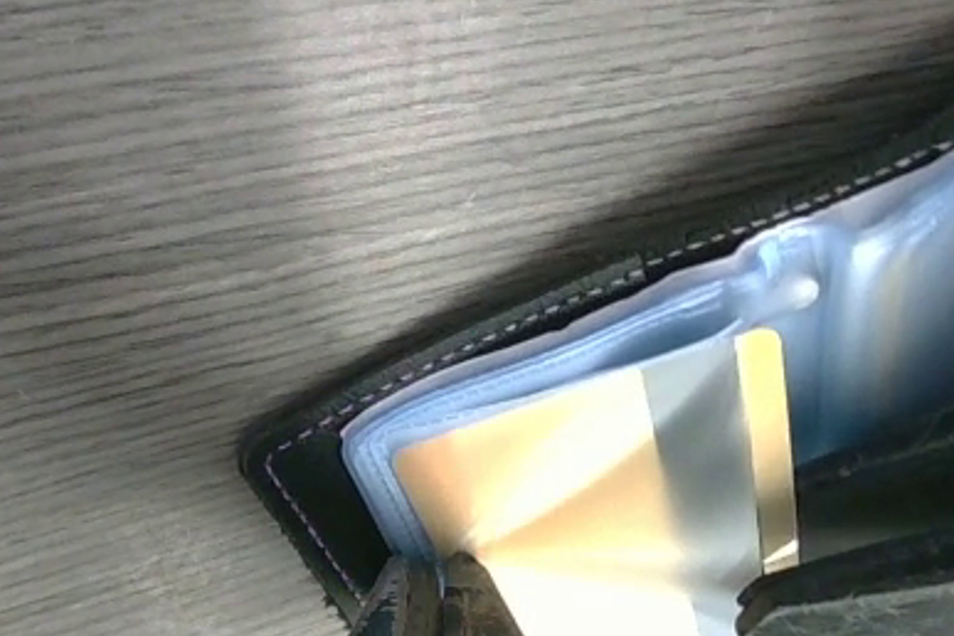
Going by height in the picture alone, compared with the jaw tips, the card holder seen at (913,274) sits higher.
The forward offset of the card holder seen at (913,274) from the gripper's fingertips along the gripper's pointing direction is 3 cm.
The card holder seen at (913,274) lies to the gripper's right.
